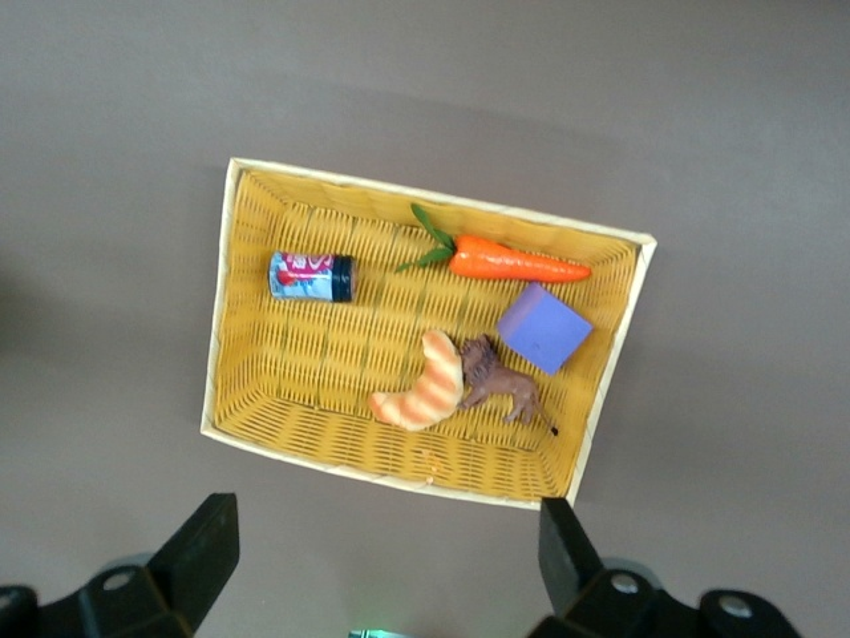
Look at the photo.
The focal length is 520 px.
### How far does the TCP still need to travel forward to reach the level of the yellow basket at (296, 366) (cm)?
39.9 cm

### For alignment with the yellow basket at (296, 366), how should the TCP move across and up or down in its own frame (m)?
left: 0.129 m, down: 0.036 m

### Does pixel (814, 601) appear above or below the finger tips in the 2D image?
below

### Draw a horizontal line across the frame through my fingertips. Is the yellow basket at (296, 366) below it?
no

